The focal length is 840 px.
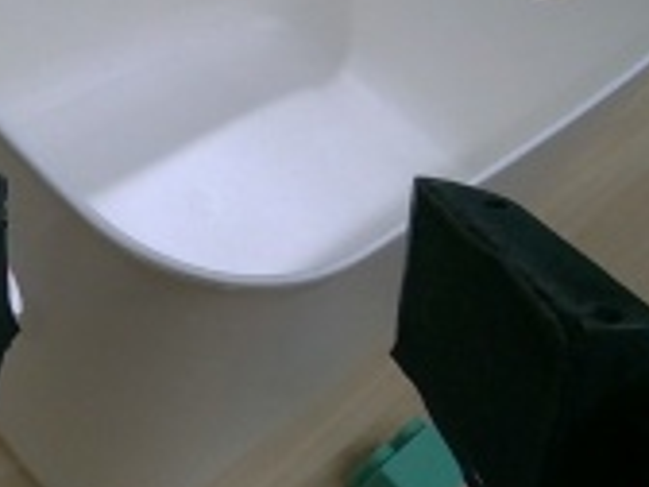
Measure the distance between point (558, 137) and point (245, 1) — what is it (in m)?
0.228

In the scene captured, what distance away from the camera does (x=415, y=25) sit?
1.245 feet

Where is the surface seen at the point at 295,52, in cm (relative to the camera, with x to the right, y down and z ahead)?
(-1.5, -9.2, 40.4)

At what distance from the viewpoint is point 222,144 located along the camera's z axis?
358 millimetres

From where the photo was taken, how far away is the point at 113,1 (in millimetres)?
334

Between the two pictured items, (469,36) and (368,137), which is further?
(368,137)

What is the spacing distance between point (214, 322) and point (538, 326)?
75mm

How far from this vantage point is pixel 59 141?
325 mm

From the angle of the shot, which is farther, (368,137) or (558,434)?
(368,137)

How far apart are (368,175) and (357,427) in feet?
0.389

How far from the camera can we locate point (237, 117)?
37.0 cm

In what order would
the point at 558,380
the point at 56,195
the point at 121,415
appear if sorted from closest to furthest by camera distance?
1. the point at 558,380
2. the point at 56,195
3. the point at 121,415

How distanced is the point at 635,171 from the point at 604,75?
131 mm

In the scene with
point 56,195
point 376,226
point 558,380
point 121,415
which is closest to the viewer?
point 558,380

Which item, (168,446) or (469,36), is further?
(469,36)

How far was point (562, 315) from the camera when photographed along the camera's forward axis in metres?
0.078

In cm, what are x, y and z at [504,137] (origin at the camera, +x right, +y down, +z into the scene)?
(7.3, -4.5, 37.4)

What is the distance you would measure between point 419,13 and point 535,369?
316 millimetres

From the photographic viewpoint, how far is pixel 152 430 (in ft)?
0.619

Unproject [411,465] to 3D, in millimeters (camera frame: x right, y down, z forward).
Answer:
(24, 67, 268)

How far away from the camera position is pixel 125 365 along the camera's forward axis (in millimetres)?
165

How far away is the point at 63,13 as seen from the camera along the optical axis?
315 mm
